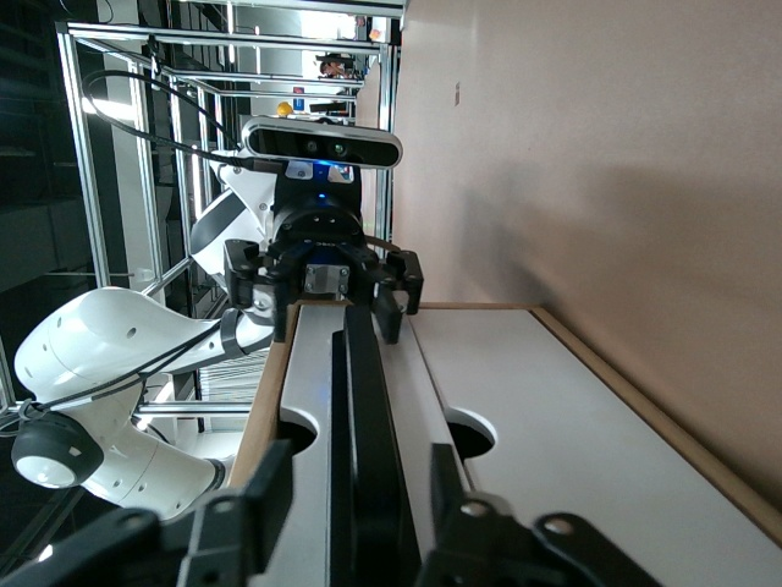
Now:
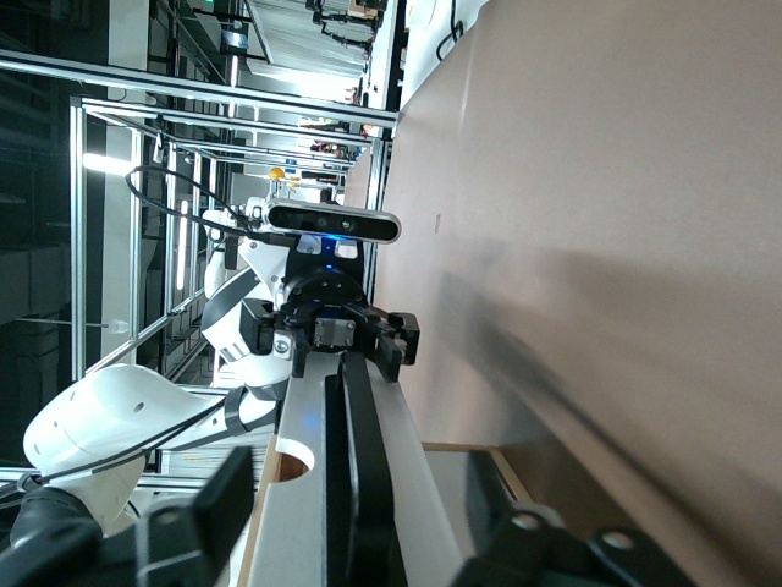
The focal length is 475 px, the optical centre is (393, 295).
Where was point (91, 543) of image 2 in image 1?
on the gripper
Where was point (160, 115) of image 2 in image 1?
[152, 36]
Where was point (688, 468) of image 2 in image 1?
out of view
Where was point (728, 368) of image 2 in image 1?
out of view
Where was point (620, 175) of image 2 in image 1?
out of view
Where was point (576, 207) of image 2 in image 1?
out of view
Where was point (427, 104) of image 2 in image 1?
out of view
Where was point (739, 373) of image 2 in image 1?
out of view
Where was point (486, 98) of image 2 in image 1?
out of view
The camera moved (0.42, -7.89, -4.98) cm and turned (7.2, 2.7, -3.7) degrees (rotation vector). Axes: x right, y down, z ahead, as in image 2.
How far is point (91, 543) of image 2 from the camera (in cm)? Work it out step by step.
Same point in image 1: it moves with the camera, so can't triangulate
Depth ≈ 10.2 cm
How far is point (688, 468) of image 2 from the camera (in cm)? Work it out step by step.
Same point in image 1: out of view, so can't triangulate
Depth ≈ 21.6 cm
